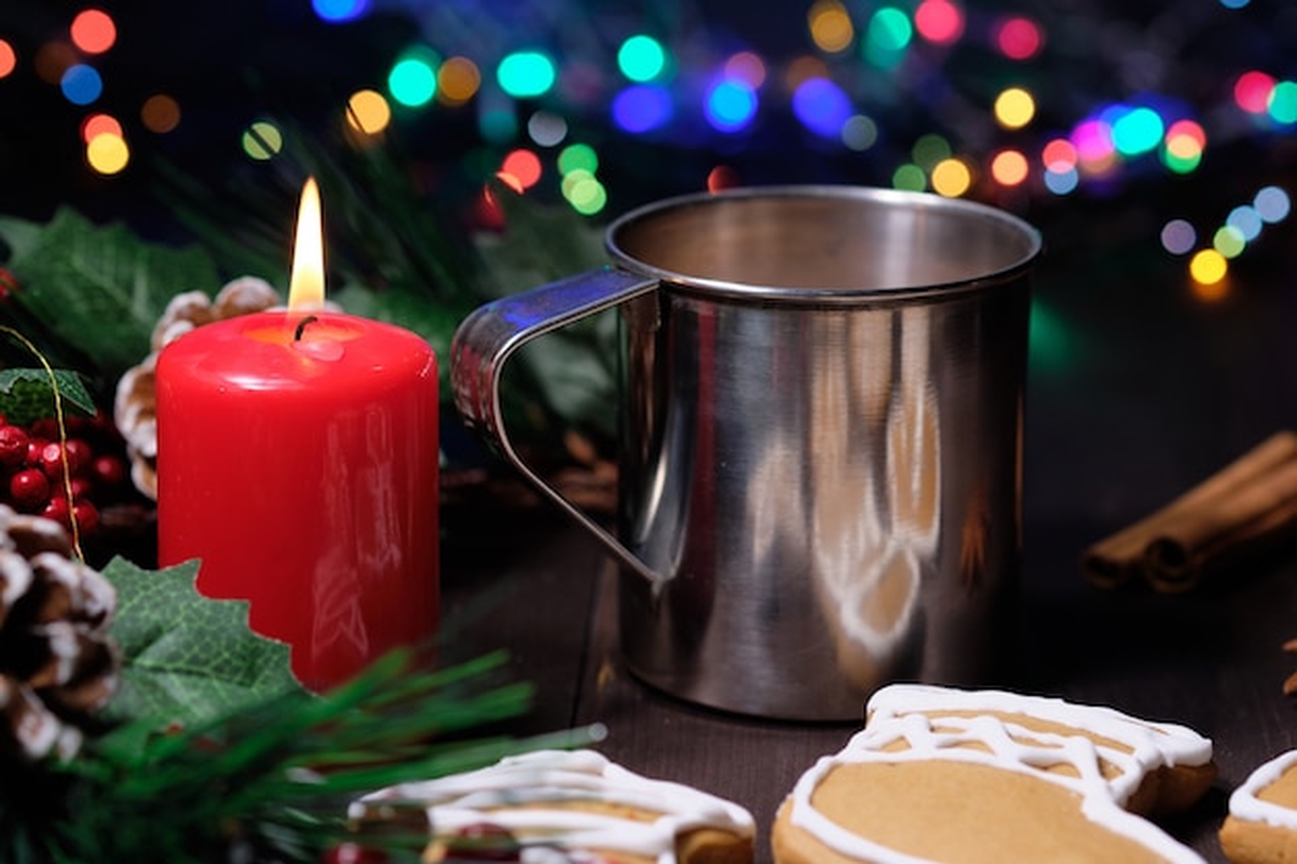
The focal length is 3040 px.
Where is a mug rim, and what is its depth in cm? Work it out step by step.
Position in the image: (827, 193)
Edges: (603, 239), (1043, 243)
Span in pixels = √((1043 - 603)² + (243 - 239)²) = 440 px
Real span ≈ 9.0 cm
Distance = focal length × real span / span in pixels = 3040 × 9.0 / 440 = 62.2 cm
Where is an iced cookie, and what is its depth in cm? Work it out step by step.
Position in the image: (1115, 738)
Edges: (883, 688), (1215, 775)
Span in pixels = √((1215 - 883)² + (775 - 688)²) = 343 px
Real span ≈ 6.4 cm
Distance = focal length × real span / span in pixels = 3040 × 6.4 / 343 = 56.7 cm
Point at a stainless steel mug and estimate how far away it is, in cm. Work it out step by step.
Position in the image: (800, 440)
Edges: (742, 191), (858, 717)
Span in pixels = √((858 - 742)² + (717 - 191)²) = 539 px
Real span ≈ 10.8 cm
Distance = focal length × real span / span in pixels = 3040 × 10.8 / 539 = 60.9 cm
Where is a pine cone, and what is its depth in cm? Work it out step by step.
Position in the image: (141, 376)
Edges: (131, 479), (245, 276)
Span in pixels = √((245 - 131)² + (479 - 276)²) = 233 px
Real span ≈ 4.9 cm
Distance = focal length × real span / span in pixels = 3040 × 4.9 / 233 = 63.9 cm
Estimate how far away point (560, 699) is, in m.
0.630
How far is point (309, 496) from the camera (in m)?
0.571
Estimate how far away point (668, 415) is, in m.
0.611
